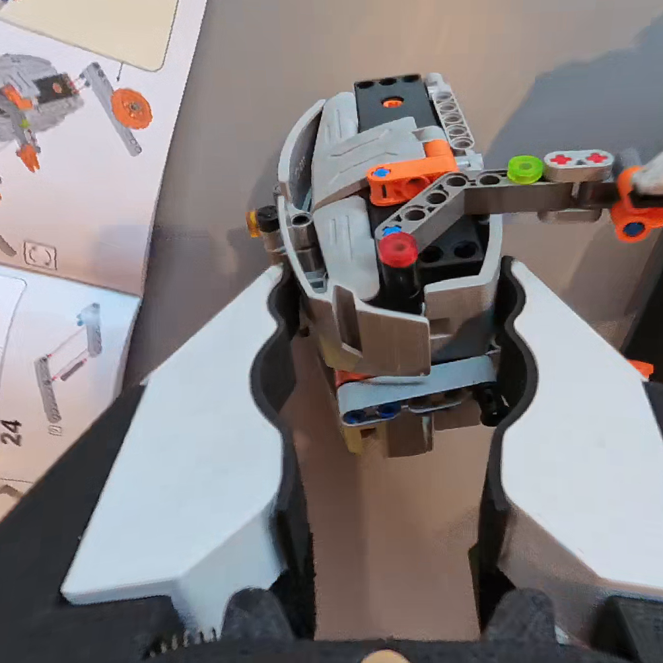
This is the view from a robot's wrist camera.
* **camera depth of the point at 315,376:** 25 cm.
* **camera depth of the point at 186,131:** 22 cm.
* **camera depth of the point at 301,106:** 21 cm.
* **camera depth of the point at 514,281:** 12 cm.
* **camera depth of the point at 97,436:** 9 cm.
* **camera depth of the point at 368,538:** 28 cm.
